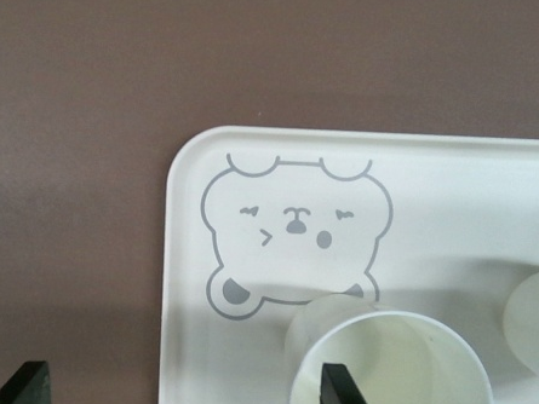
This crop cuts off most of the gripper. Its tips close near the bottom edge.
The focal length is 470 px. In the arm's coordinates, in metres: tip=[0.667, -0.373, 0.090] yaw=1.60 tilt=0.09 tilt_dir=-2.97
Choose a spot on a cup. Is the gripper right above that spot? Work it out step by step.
Cup: at (417, 373)
Where the gripper would land: (198, 326)
Gap right in the picture ≈ 0.107 m
Gap up in the picture ≈ -0.017 m
Picture right, in the arm's axes = (cos(yaw), sin(yaw)) = (cos(1.60), sin(1.60)) = (-0.029, 1.000)
Picture up, in the arm's axes = (-sin(yaw), cos(yaw)) = (-1.000, -0.029)
Move = gap right × picture right + gap up × picture up = 0.107 × (-0.029, 1.000) + (-0.017) × (-1.000, -0.029) = (0.014, 0.107) m
New position = tip + move = (0.667, -0.373) + (0.014, 0.107) = (0.681, -0.266) m
Length of the move = √(0.014² + 0.107²) = 0.108 m
Lined up (within 0.02 m)? 0.108 ≥ 0.02, so no
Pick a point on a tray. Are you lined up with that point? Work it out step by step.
Tray: at (430, 225)
Where the gripper would land: (198, 326)
Gap right in the picture ≈ 0.127 m
Gap up in the picture ≈ 0.052 m
Picture right, in the arm's axes = (cos(yaw), sin(yaw)) = (cos(1.60), sin(1.60)) = (-0.029, 1.000)
Picture up, in the arm's axes = (-sin(yaw), cos(yaw)) = (-1.000, -0.029)
Move = gap right × picture right + gap up × picture up = 0.127 × (-0.029, 1.000) + 0.052 × (-1.000, -0.029) = (-0.056, 0.125) m
New position = tip + move = (0.667, -0.373) + (-0.056, 0.125) = (0.611, -0.248) m
Length of the move = √((-0.056)² + 0.125²) = 0.137 m
Lined up (within 0.02 m)? 0.137 ≥ 0.02, so no
